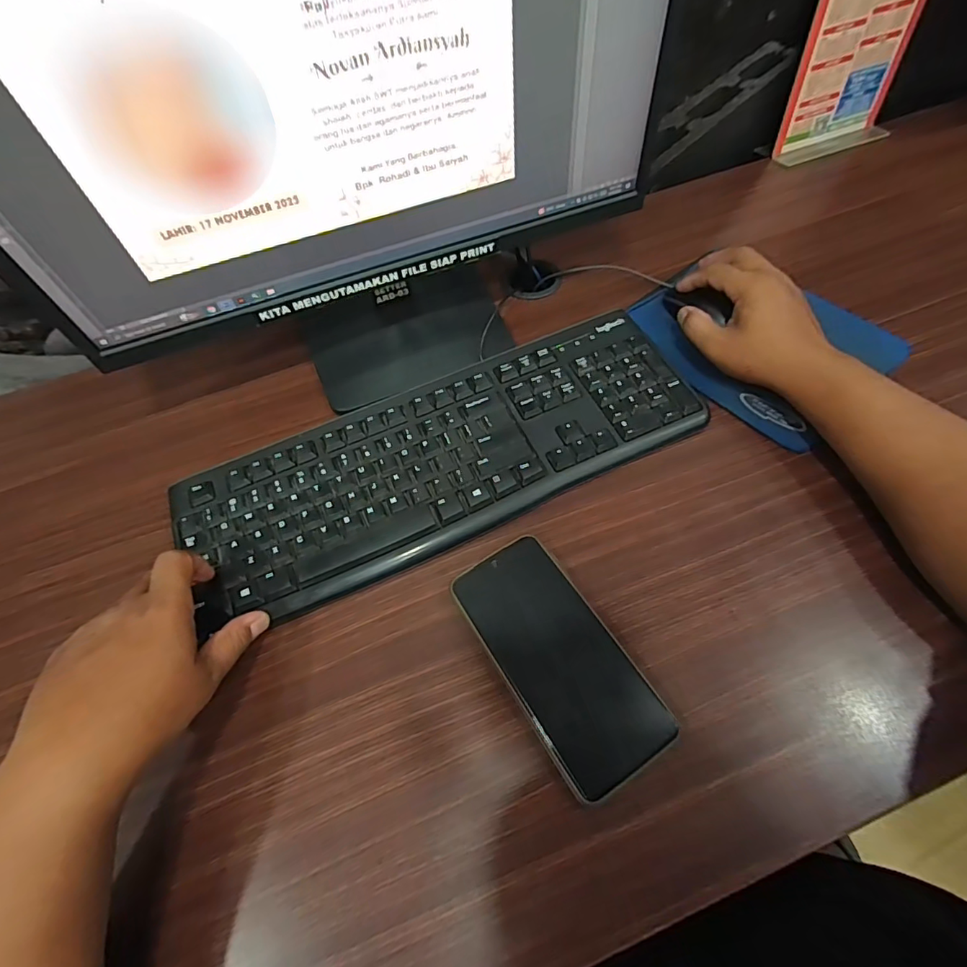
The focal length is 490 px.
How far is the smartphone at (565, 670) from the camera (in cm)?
33.5
